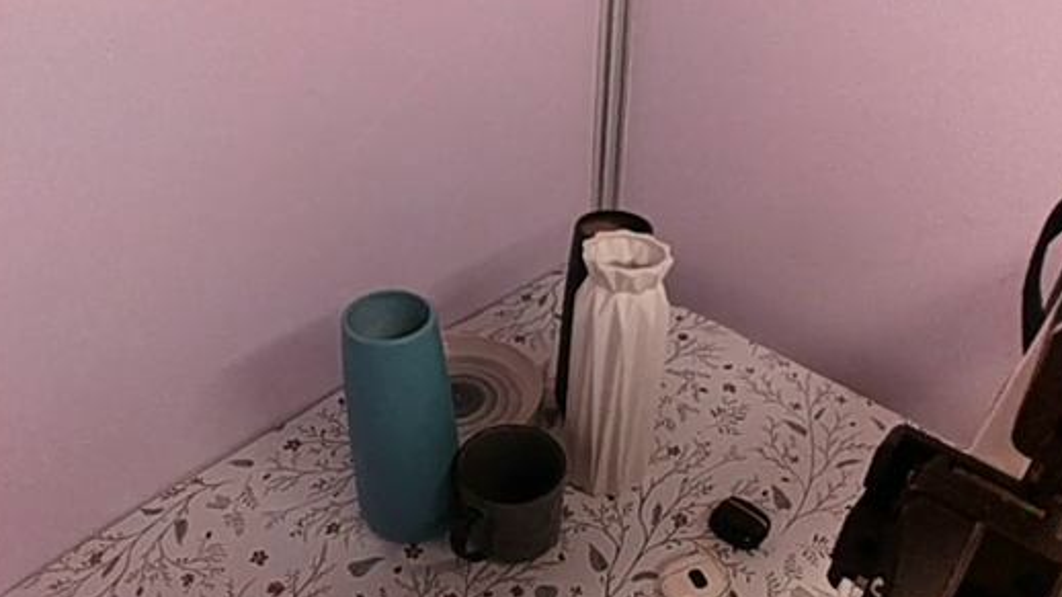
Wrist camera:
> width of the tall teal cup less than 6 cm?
No.
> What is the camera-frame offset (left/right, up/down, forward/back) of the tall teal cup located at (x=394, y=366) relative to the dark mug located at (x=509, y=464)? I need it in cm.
Left: 7.3 cm, up: 8.4 cm, back: 11.0 cm.
